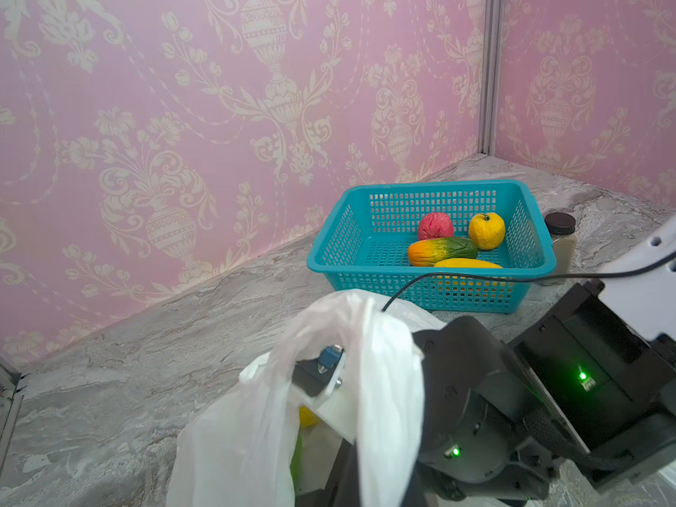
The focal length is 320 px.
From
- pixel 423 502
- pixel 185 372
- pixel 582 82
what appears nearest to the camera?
pixel 423 502

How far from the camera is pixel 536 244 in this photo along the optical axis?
430mm

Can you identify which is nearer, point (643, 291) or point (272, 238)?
point (643, 291)

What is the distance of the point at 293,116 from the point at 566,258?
0.57 meters

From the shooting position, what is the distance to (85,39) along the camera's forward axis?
1.662 feet

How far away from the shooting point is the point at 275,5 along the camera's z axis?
58.4 cm

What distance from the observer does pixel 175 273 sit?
705 mm

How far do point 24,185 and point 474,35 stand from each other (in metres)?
0.98

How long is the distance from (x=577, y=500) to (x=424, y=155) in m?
0.77

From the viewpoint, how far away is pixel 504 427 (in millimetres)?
161

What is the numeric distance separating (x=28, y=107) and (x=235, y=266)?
0.39 metres

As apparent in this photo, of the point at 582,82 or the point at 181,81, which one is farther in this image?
the point at 582,82

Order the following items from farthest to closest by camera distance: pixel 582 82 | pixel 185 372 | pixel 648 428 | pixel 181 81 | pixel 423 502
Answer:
pixel 582 82 > pixel 181 81 > pixel 185 372 > pixel 648 428 > pixel 423 502

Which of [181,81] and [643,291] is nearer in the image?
[643,291]

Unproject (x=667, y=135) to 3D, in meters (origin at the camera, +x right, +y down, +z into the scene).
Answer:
(0.683, -0.229, 0.570)

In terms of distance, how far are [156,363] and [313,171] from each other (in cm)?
45.1

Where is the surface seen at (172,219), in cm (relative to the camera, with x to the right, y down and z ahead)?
(-30.8, -6.3, 66.0)

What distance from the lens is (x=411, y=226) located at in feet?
2.17

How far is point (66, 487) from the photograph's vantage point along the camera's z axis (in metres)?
0.43

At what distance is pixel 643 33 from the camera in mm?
543

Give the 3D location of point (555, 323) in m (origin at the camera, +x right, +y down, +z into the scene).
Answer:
(0.138, 0.042, 0.189)

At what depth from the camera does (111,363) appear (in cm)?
58.3

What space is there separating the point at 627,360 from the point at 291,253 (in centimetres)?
62.8
